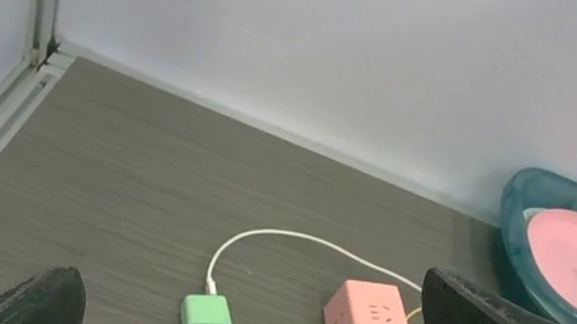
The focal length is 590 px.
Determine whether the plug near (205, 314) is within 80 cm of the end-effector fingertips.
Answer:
Yes
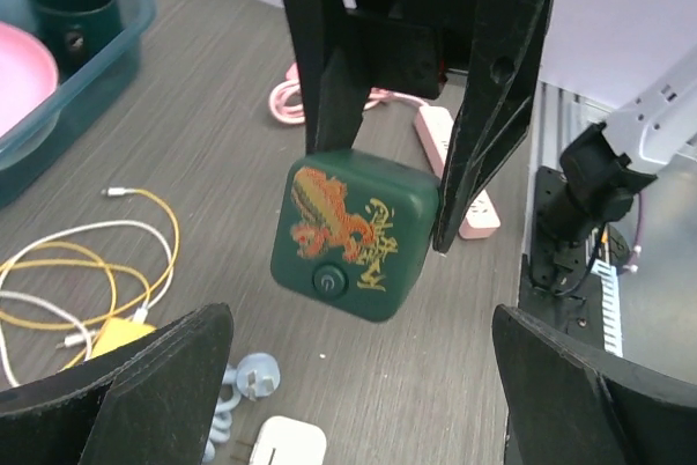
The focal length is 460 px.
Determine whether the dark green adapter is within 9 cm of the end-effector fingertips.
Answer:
Yes
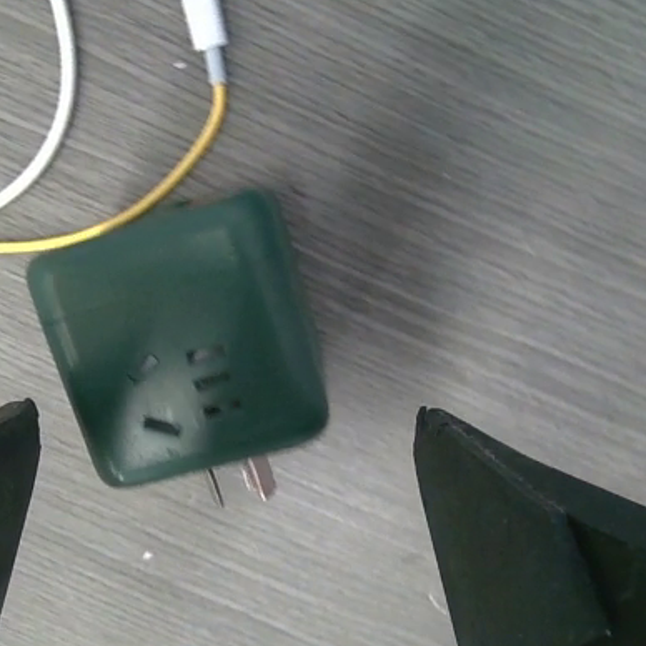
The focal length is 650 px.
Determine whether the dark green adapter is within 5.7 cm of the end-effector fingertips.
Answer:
Yes
